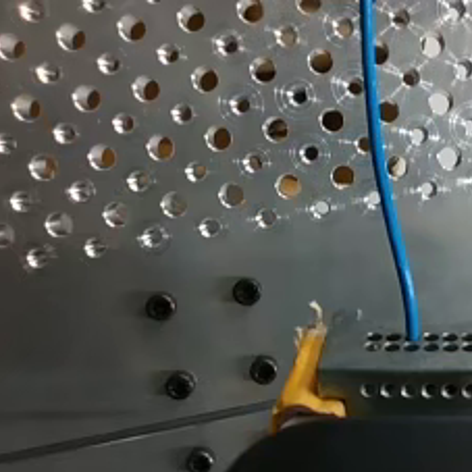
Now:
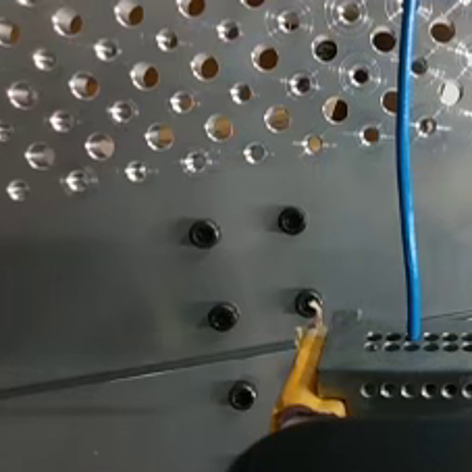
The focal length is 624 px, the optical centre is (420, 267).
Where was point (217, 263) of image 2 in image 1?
[173, 334]
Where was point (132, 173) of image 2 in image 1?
[90, 249]
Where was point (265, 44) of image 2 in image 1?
[218, 126]
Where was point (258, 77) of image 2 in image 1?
[212, 157]
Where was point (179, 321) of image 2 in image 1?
[137, 390]
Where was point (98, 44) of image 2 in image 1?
[57, 128]
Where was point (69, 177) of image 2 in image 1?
[29, 255]
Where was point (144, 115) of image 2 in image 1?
[101, 194]
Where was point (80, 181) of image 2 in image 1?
[39, 258]
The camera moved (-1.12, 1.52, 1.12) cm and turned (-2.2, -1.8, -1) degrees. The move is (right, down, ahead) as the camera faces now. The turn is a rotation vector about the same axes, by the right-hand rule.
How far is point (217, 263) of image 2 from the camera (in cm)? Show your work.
In image 1: (173, 334)
Lens distortion: small
Without the rotation = (173, 334) rotated by (2.2, 1.8, 1) degrees = (195, 305)
Disparity in y = 305 - 263 = 42 px
Pixels from centre = 305 - 267 = 38 px
Depth = (focal length · move down - pixels from centre · move ahead) / disparity = (624 · 1.52 - 38 · 1.12) / 42 = (948.48 - 42.56) / 42 = 905.92 / 42 = 21.6 cm
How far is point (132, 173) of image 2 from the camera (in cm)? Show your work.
In image 1: (90, 249)
Lens distortion: small
Without the rotation = (90, 249) rotated by (2.2, 1.8, 1) degrees = (115, 220)
Disparity in y = 220 - 173 = 47 px
Pixels from centre = 220 - 267 = -47 px
Depth = (focal length · move down - pixels from centre · move ahead) / disparity = (624 · 1.52 - (-47) · 1.12) / 47 = (948.48 - (-52.64)) / 47 = 1001.12 / 47 = 21.3 cm
